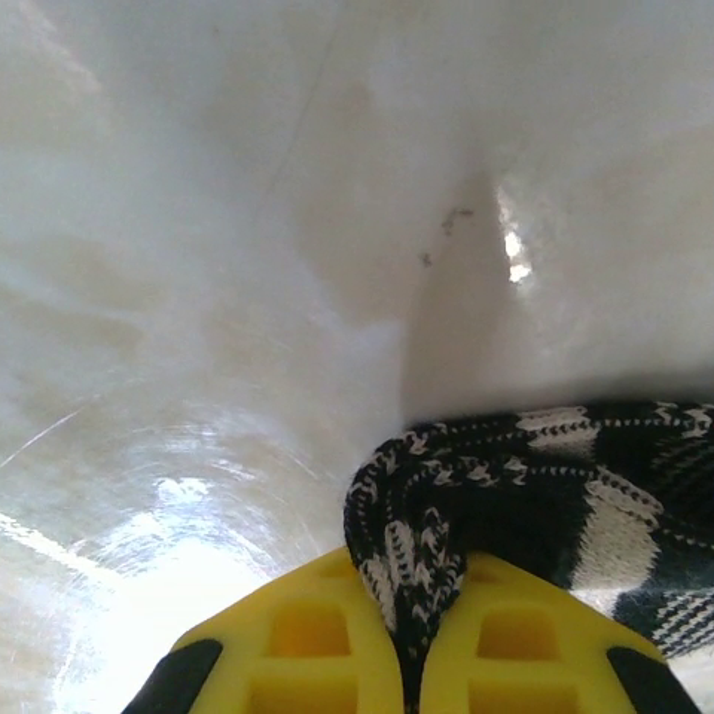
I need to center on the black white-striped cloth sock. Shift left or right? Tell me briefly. Easy: right.
